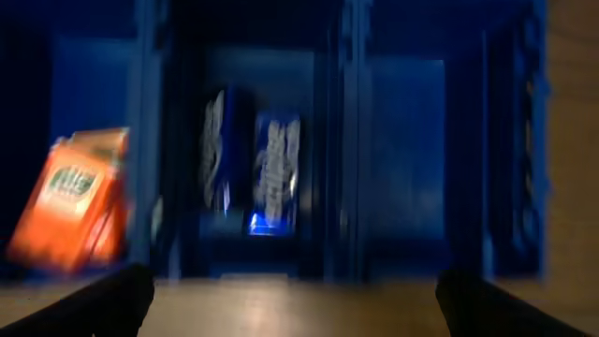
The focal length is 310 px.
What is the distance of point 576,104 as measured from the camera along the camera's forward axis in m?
0.25

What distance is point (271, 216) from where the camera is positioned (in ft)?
0.63

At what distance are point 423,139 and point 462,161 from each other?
0.03 m

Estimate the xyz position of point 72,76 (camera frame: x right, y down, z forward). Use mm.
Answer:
(-149, -63, 202)

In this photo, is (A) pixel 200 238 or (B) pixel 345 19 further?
(A) pixel 200 238

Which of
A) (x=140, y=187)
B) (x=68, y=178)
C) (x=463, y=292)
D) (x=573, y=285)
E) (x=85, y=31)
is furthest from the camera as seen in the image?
(x=573, y=285)

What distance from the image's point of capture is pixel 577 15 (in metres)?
0.26

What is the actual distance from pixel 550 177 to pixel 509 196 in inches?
4.66

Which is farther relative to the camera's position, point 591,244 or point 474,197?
point 591,244

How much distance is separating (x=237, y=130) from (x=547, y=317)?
16.7 cm

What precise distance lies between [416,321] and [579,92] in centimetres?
23.2

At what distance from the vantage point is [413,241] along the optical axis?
8.98 inches

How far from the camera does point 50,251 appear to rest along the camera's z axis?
17.0 centimetres

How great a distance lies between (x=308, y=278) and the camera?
189mm

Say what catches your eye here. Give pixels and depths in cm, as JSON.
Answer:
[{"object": "orange packet", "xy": [76, 202], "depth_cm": 16.4}]

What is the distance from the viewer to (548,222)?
0.25 m

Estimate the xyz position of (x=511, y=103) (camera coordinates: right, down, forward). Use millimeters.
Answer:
(119, -38, 169)

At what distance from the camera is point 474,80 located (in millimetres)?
201
